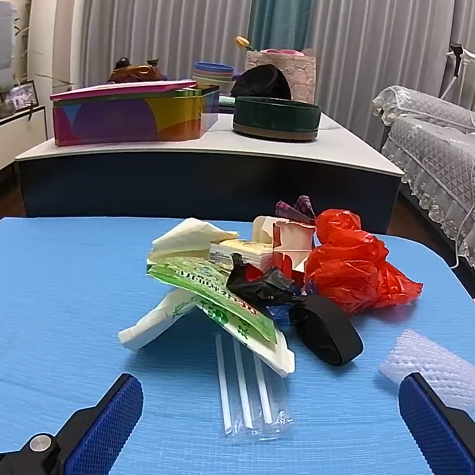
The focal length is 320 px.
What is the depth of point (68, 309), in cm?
26.7
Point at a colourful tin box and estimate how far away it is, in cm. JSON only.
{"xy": [131, 117], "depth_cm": 37.5}
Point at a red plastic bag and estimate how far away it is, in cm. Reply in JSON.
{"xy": [351, 268], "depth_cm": 25.9}
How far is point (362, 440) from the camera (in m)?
0.204
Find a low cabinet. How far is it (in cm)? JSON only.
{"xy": [209, 158], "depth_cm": 38.8}
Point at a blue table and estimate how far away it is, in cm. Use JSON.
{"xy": [10, 310], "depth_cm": 25.0}
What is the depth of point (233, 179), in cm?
40.7
